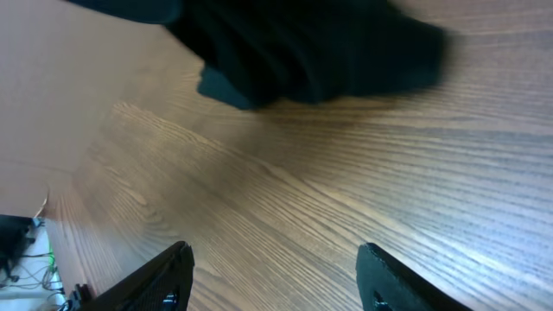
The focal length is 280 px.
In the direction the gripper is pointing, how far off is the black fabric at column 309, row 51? Something like 27.0cm.
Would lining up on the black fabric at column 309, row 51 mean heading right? Yes
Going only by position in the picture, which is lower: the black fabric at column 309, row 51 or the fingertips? In the picture, the fingertips appear lower than the black fabric at column 309, row 51.
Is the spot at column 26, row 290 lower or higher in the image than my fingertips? In the image, the spot at column 26, row 290 appears lower than the fingertips.
